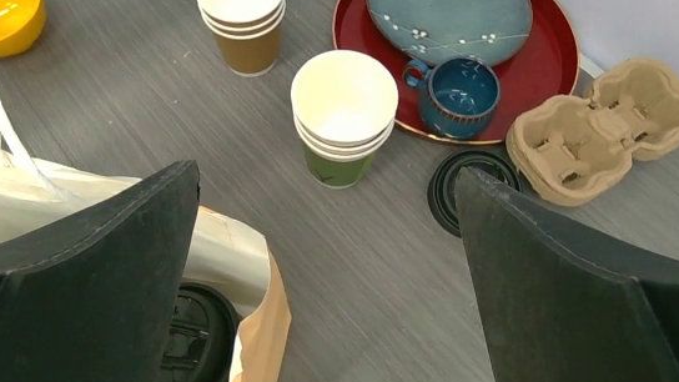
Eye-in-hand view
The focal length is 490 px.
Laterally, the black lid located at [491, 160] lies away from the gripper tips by 157 millimetres to the right.
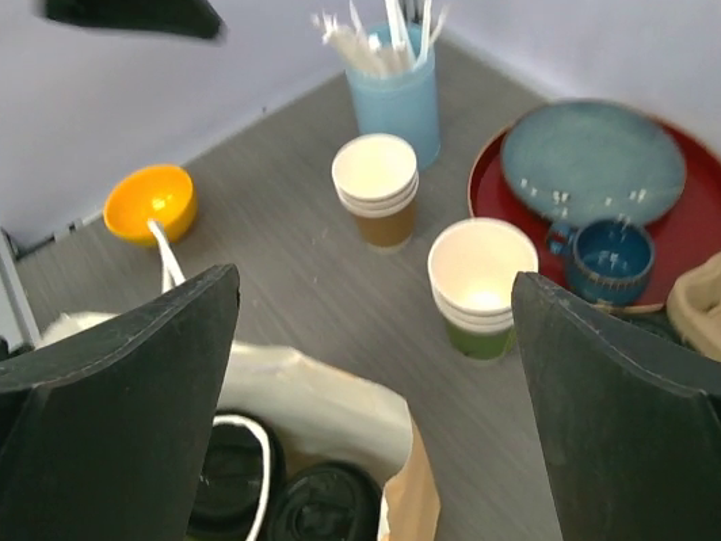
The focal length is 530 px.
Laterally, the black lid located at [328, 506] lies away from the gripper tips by 33 millimetres to the left.
